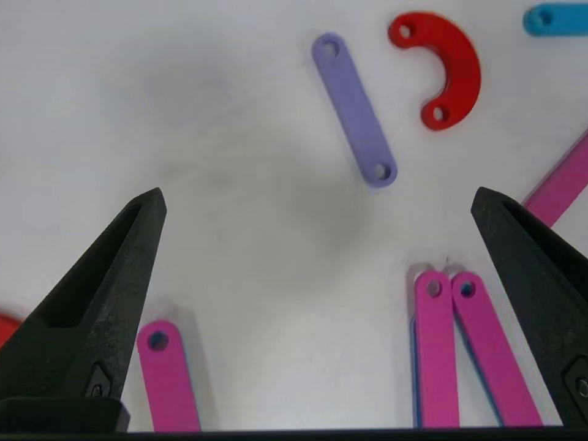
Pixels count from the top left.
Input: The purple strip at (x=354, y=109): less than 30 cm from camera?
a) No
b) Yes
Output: b)
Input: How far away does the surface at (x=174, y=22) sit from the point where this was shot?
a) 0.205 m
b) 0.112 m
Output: a)
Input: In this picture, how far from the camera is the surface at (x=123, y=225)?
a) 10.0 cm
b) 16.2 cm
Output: a)
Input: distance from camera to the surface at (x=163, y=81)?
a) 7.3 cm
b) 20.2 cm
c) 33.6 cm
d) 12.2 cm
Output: b)
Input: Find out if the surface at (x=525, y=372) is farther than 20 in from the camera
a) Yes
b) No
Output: b)
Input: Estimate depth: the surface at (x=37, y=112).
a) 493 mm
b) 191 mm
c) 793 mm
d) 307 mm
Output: b)
